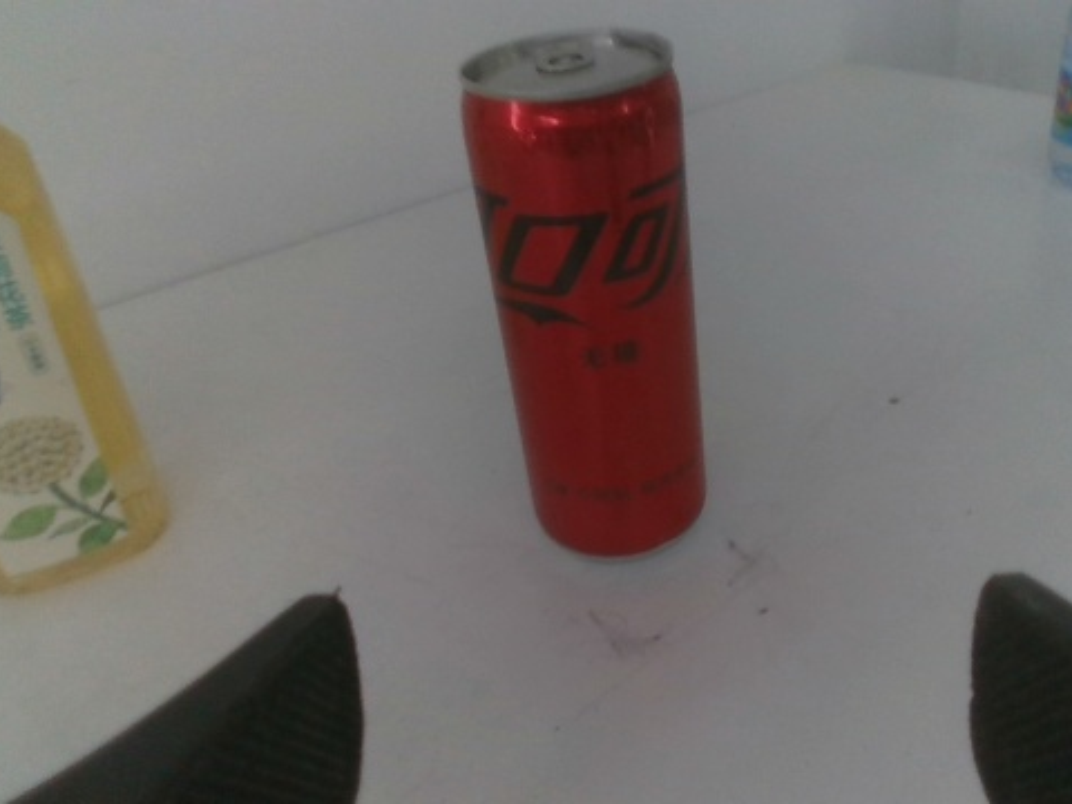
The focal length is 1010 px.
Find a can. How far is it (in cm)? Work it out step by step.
Position in the image: (592, 291)
Opposite edges: (497, 306), (692, 282)
Size in the image = √((692 - 497)² + (306 - 282)²) = 196 px
Physical size ≈ 5.3 cm
Depth = focal length × physical size / size in the image = 1010 × 5.3 / 196 = 27.3 cm
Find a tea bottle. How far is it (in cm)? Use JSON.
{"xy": [14, 383], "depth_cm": 29.8}
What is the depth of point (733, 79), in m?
0.73
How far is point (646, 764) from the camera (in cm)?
25.1
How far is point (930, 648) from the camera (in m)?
0.28
